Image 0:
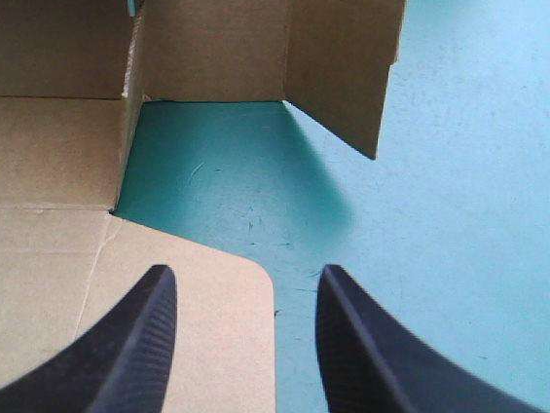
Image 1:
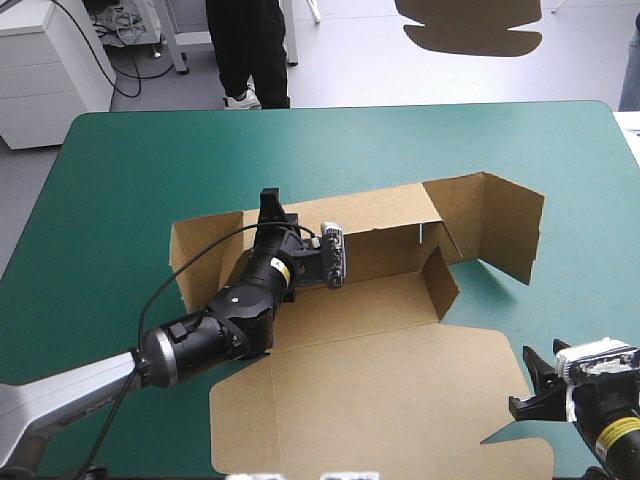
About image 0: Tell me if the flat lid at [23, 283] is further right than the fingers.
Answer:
No
